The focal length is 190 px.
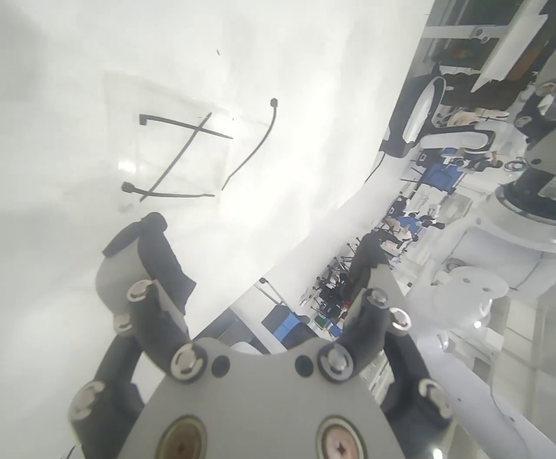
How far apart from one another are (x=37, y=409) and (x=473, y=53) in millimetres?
3249

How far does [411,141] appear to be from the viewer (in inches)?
77.23

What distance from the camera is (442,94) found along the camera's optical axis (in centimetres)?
182.2

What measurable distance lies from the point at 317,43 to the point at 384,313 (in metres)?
0.25

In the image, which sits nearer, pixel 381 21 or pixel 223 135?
pixel 223 135

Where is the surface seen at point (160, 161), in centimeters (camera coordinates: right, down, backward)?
(-8.2, -5.1, -14.7)

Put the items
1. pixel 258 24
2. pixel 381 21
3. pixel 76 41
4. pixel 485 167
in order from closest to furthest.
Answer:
pixel 76 41
pixel 258 24
pixel 381 21
pixel 485 167

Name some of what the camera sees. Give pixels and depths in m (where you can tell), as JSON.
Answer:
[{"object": "clear plastic sheet", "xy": [125, 129]}, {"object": "others", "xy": [175, 159], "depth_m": 0.155}, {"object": "white table", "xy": [304, 65], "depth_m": 0.195}]

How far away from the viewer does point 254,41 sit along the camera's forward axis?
0.495ft

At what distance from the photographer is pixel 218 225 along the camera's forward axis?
0.23 m

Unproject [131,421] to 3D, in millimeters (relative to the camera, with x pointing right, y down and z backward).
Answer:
(-43, 61, -61)

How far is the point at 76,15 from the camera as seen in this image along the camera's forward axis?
0.295 feet

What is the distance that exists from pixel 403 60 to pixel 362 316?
0.45m

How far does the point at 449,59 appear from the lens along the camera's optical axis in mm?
1963

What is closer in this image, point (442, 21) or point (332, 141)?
point (332, 141)

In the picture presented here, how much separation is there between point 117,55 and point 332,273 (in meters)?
4.37

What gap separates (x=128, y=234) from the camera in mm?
97

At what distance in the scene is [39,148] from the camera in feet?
0.34
